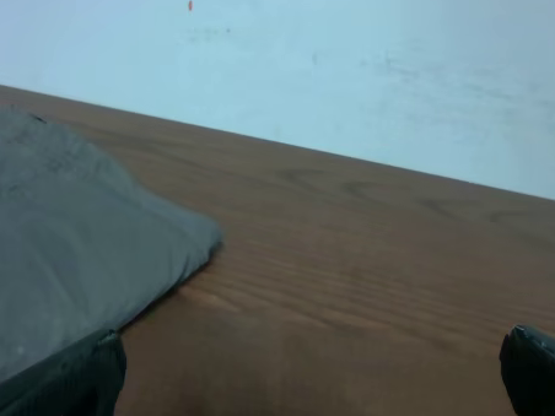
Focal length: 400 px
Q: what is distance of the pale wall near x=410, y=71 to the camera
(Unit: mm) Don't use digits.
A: five hundred fourteen millimetres
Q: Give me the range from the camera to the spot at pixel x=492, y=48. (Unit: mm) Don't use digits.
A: four hundred eighty-four millimetres
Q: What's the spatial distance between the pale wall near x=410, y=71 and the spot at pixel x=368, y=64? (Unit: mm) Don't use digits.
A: fifty-six millimetres
